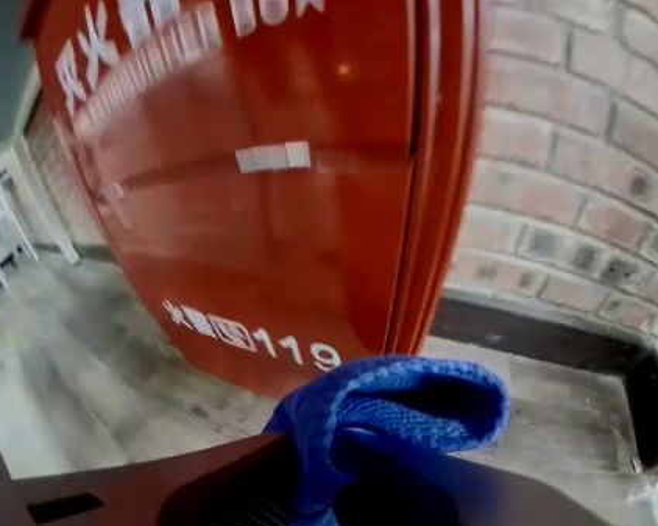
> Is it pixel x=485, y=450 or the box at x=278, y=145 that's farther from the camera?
pixel x=485, y=450
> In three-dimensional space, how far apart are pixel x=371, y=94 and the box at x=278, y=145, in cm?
4.3
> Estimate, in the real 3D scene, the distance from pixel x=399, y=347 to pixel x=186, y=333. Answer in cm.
26.6
